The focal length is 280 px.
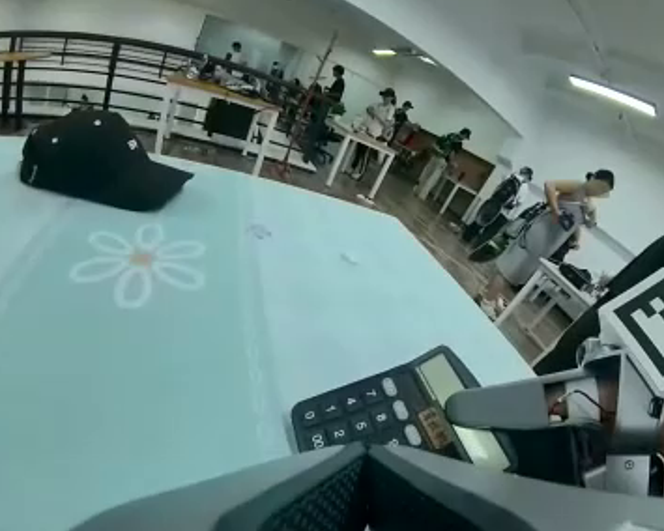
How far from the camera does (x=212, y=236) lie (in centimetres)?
40.2

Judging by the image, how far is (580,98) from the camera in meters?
3.349

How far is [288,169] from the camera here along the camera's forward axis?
11.225ft

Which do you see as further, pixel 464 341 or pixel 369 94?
pixel 369 94

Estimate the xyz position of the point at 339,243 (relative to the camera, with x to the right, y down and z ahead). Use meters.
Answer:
(0.014, -0.042, 0.543)

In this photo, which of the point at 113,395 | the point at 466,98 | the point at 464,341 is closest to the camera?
the point at 113,395

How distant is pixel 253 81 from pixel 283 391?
9.369ft

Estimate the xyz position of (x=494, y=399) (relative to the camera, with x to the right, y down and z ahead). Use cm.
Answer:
(11.0, 9.0, 15.8)

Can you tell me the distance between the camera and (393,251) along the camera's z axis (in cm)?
62.1

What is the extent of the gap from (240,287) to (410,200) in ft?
15.748

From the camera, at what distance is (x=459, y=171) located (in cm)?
520.3

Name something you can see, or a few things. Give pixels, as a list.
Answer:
- calculator (397, 404)

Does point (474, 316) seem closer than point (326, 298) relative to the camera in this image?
No

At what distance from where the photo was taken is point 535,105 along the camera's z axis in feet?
12.691

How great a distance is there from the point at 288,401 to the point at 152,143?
3.248m

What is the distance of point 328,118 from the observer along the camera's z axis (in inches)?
150.15

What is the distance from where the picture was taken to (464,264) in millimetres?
3267

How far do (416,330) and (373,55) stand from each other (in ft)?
23.356
